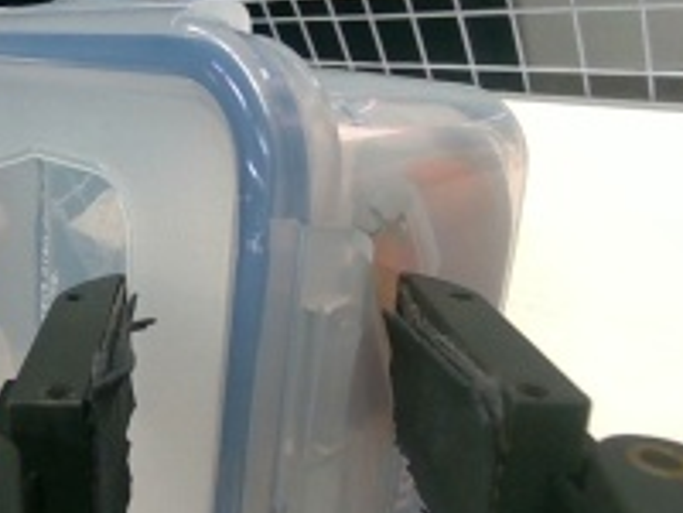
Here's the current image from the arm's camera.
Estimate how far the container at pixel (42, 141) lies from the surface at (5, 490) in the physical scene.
0.105 metres.
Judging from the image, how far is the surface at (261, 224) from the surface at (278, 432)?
0.026 metres.
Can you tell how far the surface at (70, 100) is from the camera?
0.129 metres.
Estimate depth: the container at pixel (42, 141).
0.147 metres.
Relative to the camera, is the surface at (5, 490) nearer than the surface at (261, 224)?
Yes.
